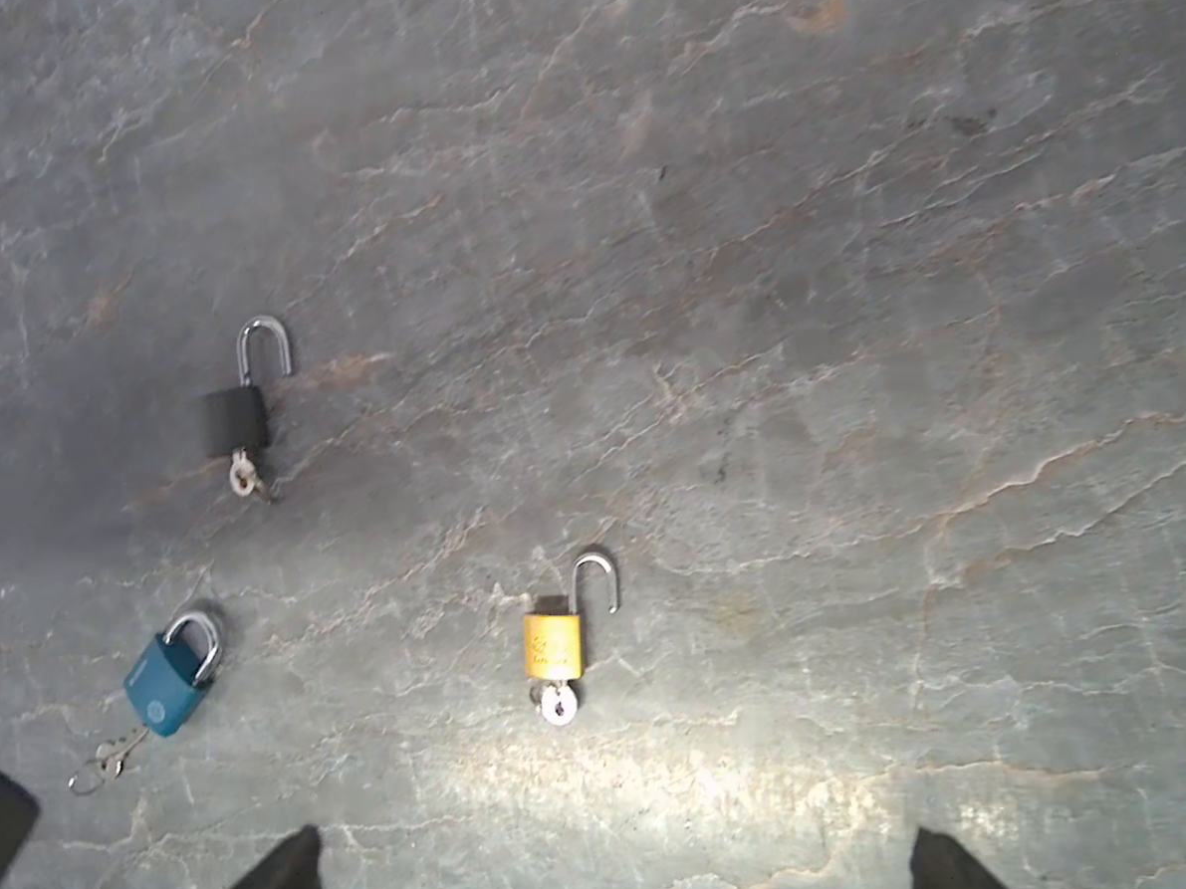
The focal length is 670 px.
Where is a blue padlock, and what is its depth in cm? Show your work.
Position in the image: (169, 680)
Opposite edges: (141, 719), (213, 618)
Apparent span = sqrt((213 - 141)^2 + (719 - 618)^2) = 124 px
Real span: about 6.0 cm
Distance = focal length * real span / apparent span = 670 * 6.0 / 124 = 32.4 cm
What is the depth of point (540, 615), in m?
0.287
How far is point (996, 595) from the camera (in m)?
0.234
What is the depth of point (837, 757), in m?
0.252
